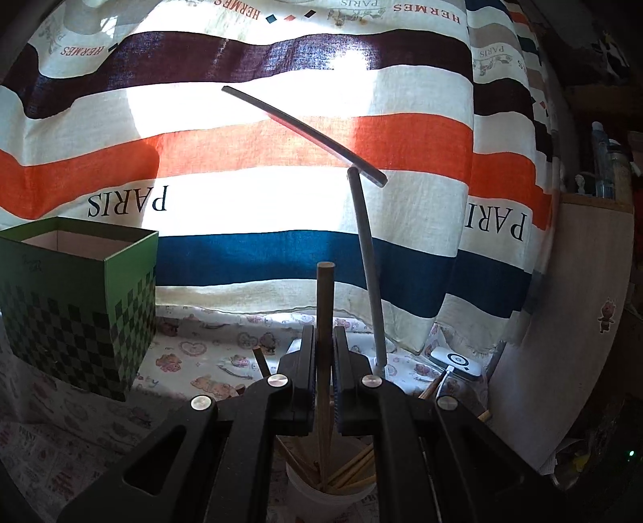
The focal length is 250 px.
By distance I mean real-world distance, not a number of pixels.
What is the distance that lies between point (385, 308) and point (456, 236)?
0.110 m

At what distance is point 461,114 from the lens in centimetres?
18.6

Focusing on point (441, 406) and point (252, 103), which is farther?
point (252, 103)

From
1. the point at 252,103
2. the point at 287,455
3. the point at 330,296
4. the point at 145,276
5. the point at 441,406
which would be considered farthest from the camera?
the point at 252,103

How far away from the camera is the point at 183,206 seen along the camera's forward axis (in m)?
0.262

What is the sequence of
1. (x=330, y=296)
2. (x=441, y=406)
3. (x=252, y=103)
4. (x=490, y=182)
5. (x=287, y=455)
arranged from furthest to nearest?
(x=490, y=182)
(x=252, y=103)
(x=287, y=455)
(x=330, y=296)
(x=441, y=406)

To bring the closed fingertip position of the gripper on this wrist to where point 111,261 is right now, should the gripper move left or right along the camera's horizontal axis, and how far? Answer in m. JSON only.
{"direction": "left", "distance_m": 0.145}

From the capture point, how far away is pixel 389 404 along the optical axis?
67mm

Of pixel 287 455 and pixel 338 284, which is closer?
pixel 287 455

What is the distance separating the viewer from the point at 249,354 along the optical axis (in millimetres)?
288

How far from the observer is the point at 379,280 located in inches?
10.57

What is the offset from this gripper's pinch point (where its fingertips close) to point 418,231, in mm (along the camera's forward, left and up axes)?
(93, -96, 70)

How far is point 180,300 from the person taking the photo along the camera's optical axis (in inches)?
10.75

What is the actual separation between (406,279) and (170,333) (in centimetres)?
29.0

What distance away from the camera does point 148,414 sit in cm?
17.2

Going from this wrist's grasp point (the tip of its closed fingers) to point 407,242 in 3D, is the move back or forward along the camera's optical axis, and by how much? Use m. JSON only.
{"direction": "forward", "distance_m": 0.103}

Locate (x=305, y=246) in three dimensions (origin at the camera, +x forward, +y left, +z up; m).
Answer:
(0.303, 0.018, 0.028)

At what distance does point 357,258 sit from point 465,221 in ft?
0.532

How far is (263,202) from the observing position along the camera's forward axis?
0.902 ft

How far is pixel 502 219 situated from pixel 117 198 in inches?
18.97

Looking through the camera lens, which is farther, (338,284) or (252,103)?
(338,284)

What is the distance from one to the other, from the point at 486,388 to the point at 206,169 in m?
0.554

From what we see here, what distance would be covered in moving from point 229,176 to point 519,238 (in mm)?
355

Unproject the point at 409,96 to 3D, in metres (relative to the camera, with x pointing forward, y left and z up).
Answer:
(0.198, -0.093, 0.178)

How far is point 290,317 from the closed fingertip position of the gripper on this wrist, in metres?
0.206

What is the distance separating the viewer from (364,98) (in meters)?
0.230

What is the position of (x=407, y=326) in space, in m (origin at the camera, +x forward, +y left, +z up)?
(0.246, -0.093, -0.062)
